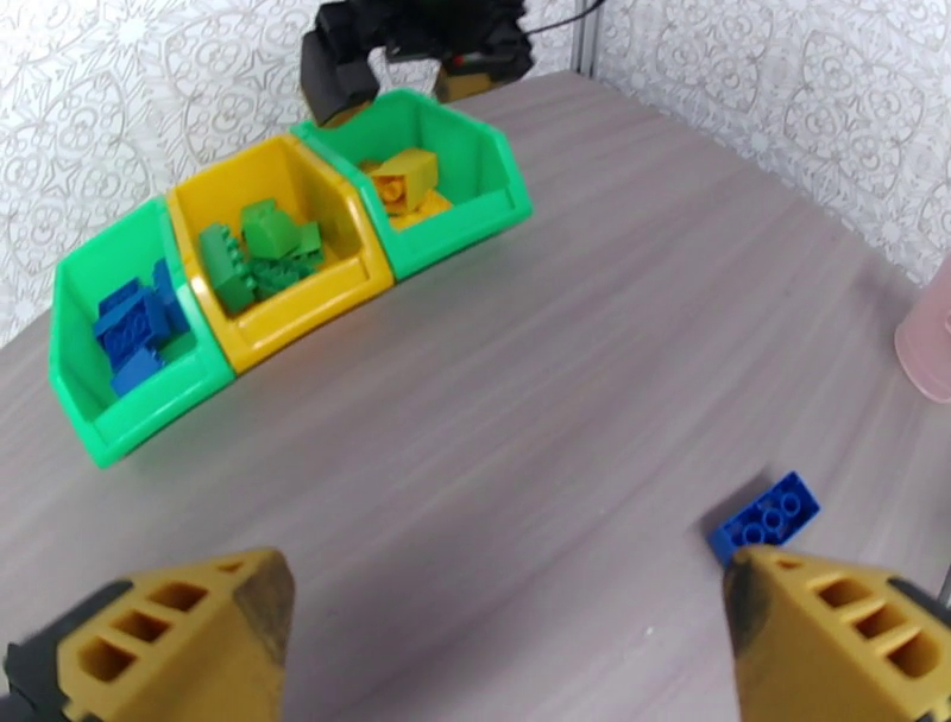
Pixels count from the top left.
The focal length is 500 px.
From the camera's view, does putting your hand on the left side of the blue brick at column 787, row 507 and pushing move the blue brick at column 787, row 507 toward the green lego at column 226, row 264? no
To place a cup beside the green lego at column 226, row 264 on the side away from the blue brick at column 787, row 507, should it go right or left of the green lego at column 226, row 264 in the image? left
